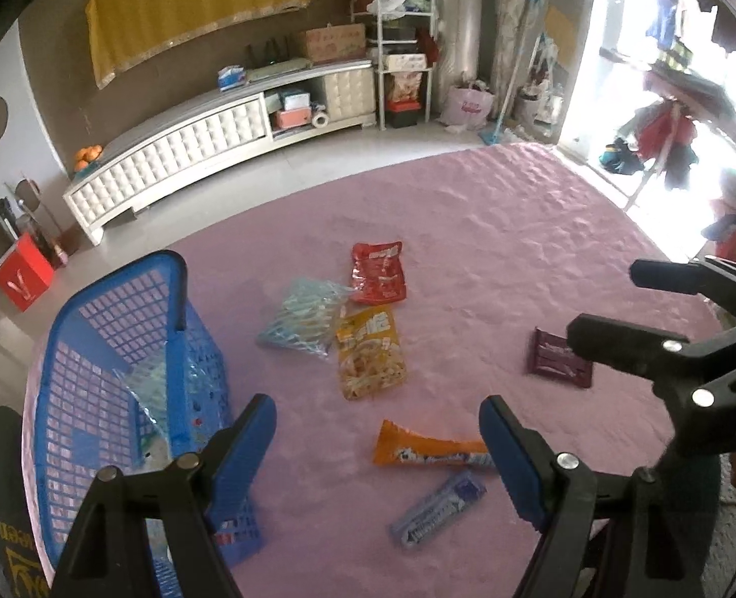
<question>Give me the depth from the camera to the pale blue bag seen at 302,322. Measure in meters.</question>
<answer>Around 0.285 m.</answer>
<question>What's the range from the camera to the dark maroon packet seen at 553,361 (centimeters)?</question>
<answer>Around 26.8 cm.</answer>
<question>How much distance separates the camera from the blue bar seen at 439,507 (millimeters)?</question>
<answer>Around 189 mm.</answer>
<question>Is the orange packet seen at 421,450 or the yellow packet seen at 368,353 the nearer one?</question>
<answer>The orange packet.</answer>
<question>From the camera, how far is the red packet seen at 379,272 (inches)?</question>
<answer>Around 13.7 in.</answer>
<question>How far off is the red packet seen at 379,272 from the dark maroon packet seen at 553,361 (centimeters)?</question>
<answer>Around 21.1 cm.</answer>
